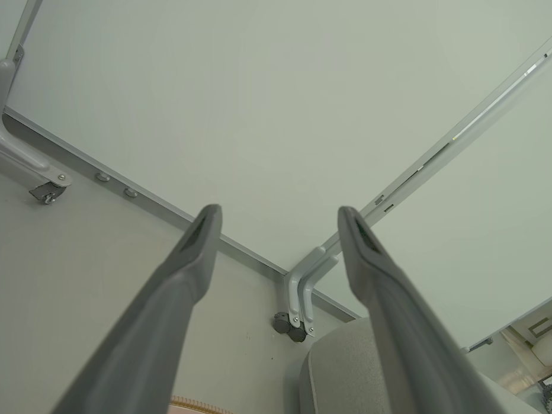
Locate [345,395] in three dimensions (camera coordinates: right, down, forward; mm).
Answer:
(144, 388, 600)

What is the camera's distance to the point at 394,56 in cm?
67.4

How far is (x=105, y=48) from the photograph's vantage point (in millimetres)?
610

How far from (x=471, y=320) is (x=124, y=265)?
138.1 cm

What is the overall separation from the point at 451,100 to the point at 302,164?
1.362ft

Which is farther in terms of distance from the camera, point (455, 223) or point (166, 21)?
point (455, 223)

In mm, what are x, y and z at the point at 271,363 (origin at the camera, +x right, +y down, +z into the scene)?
(-10, 425, 796)

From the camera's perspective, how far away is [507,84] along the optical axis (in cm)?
73.4

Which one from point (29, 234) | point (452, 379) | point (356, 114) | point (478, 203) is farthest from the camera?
point (478, 203)

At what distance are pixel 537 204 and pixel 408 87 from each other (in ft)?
2.137

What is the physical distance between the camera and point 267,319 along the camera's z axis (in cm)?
90.2

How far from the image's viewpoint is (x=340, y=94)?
0.713 meters

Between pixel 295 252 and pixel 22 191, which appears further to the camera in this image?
pixel 295 252

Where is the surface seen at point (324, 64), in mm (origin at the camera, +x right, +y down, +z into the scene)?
(115, -333, 672)

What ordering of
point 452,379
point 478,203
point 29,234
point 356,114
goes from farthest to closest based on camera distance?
point 478,203
point 356,114
point 29,234
point 452,379

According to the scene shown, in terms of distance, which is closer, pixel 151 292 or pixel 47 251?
pixel 151 292

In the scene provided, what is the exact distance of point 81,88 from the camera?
2.130 feet

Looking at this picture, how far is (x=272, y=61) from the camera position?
2.158 feet

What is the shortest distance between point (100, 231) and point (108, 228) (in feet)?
0.084

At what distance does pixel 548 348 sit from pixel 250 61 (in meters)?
5.652

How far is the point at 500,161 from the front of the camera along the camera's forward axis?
85.3cm

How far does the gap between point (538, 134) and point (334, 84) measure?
0.628 m

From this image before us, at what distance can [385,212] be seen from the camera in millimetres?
920
